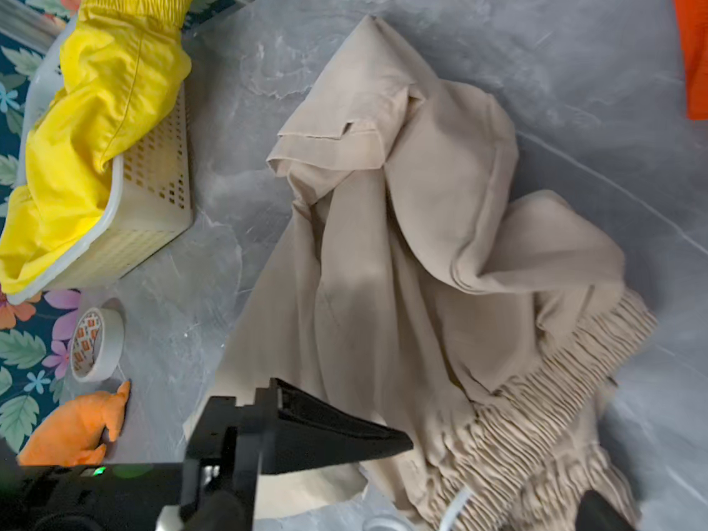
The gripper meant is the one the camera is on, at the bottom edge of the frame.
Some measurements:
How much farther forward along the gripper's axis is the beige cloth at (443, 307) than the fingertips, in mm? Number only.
169

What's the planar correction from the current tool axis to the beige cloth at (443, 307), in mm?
right: 29 / down: 52

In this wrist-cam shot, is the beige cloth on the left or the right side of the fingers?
right

